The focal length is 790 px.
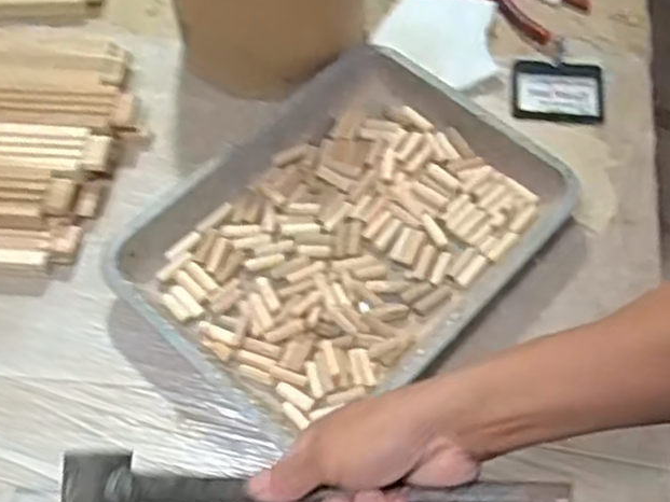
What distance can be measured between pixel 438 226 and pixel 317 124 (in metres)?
0.175

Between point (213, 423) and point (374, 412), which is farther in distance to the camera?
point (213, 423)

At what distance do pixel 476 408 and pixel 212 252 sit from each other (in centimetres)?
38.1

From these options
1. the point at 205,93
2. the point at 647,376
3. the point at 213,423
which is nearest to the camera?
the point at 647,376

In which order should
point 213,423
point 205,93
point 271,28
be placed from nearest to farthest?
1. point 213,423
2. point 271,28
3. point 205,93

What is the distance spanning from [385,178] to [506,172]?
4.88 inches

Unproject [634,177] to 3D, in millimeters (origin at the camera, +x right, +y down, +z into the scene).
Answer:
(311, -77, 820)

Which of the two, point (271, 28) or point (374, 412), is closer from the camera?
point (374, 412)

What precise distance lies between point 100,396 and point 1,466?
0.096m

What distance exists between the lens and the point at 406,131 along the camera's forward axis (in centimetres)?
83.2

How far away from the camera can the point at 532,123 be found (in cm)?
85.3

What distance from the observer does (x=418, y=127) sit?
840 mm

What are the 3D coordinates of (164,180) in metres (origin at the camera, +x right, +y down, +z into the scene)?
(-0.176, -0.073, 0.821)

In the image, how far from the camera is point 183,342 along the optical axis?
0.680 metres

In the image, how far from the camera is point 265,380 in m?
0.700

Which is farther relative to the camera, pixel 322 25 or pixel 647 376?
pixel 322 25

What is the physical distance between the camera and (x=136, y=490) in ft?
1.693

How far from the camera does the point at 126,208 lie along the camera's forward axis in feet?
2.660

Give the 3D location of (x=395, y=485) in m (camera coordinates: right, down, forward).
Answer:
(0.035, 0.136, 0.461)

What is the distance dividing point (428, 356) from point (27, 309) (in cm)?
37.6

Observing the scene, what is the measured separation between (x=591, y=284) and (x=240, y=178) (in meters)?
0.363

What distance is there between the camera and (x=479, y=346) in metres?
0.724

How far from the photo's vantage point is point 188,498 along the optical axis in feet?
1.654
